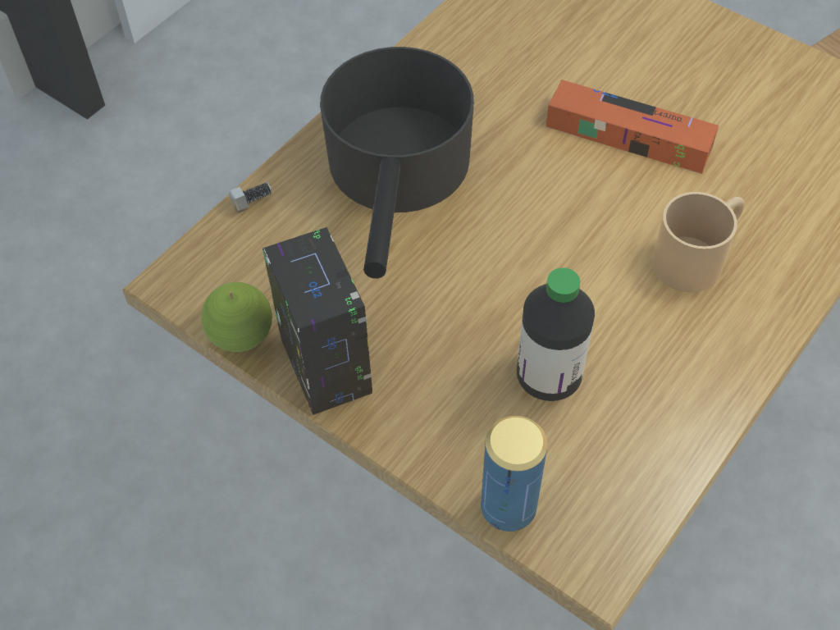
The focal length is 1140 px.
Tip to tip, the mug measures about 105 mm.
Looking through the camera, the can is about 968 mm away.
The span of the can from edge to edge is 50 mm.
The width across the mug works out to 74 mm.
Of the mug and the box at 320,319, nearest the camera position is the box.
